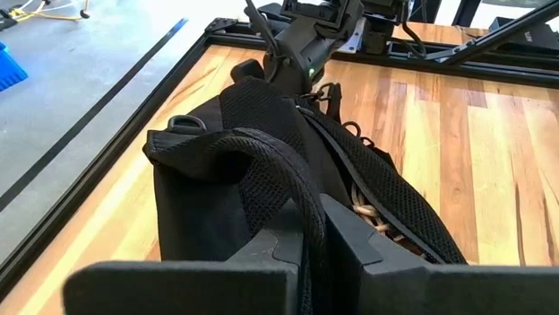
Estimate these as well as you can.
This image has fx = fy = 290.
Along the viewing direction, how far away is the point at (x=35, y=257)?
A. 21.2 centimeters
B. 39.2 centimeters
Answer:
B
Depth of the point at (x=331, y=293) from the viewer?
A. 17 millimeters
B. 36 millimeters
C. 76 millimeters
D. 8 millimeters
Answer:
C
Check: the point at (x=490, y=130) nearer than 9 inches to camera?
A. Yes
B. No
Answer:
B
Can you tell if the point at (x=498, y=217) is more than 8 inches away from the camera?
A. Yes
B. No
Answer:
A
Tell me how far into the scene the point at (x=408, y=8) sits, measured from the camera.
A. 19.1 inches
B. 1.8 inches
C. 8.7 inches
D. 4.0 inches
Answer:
A
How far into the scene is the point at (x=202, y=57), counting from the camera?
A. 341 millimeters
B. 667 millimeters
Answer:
B
